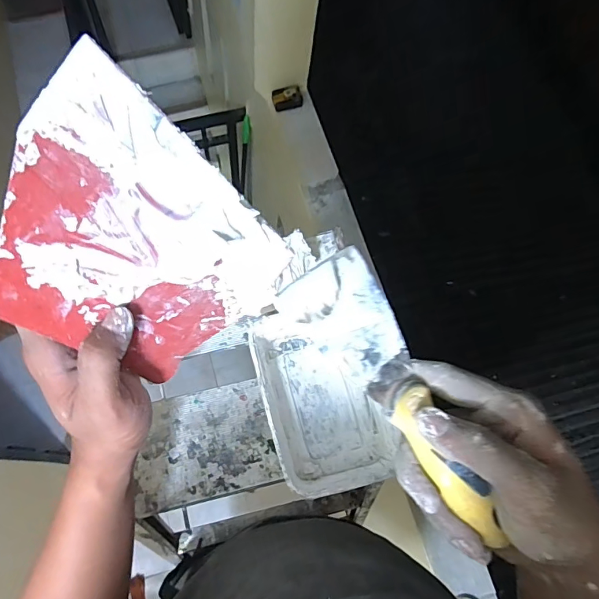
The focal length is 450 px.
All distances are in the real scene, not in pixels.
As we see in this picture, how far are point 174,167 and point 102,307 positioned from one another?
8.8 centimetres

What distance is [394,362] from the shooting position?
267 millimetres

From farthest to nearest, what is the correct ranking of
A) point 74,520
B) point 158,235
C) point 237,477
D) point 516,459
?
1. point 237,477
2. point 74,520
3. point 158,235
4. point 516,459

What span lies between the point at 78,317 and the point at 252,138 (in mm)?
1953

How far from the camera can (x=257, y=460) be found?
421mm

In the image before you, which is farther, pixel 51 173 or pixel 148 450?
pixel 148 450

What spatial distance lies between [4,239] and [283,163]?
159.6cm

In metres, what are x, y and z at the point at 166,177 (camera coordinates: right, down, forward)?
(-0.072, -0.064, 0.243)

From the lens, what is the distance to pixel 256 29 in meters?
1.424

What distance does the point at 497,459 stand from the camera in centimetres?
22.8

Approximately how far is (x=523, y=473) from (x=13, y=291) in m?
0.271

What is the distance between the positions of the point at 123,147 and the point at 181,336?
0.121 metres

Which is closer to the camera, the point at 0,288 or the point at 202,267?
the point at 0,288

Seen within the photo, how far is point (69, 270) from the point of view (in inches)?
9.05

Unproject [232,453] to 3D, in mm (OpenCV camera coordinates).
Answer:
(-67, 152, 421)

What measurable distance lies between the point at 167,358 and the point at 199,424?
0.159 metres

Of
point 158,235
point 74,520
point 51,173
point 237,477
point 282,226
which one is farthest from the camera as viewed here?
point 282,226

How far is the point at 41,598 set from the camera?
0.902 feet

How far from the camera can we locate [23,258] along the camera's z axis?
0.702ft

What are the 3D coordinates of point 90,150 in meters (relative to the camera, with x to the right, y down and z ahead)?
(-0.099, -0.069, 0.214)

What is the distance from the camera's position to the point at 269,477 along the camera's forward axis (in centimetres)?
41.6

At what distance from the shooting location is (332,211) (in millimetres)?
1455

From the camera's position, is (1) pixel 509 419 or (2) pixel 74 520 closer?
(1) pixel 509 419
